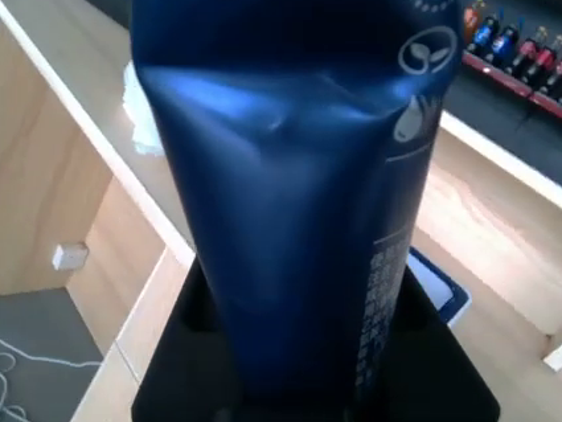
1. How far off is the surface at (132, 379) from whoever took this picture? Answer in millimeters.
371
2. how far away is the surface at (138, 221) from the camera in this shot
Answer in millimeters.
1201
3. Relative to the camera, is the surface at (151, 303) farther off than the surface at (181, 381)? Reply YES or NO.
YES
4. what is distance of the surface at (199, 344) to the camera
Answer in millimeters.
77
